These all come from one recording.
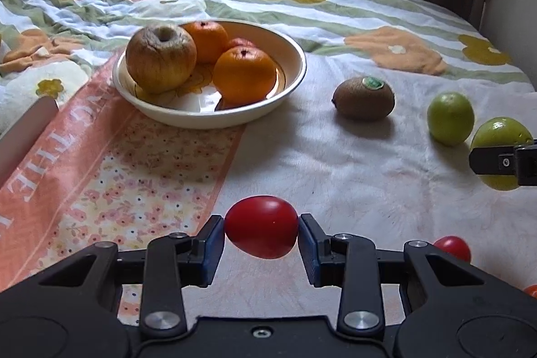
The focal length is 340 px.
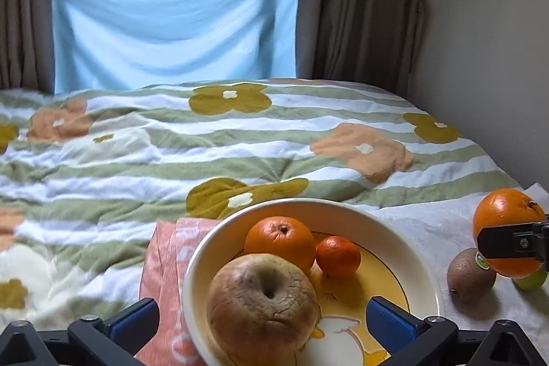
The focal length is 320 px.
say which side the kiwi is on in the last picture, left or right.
right

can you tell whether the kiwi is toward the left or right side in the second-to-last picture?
right

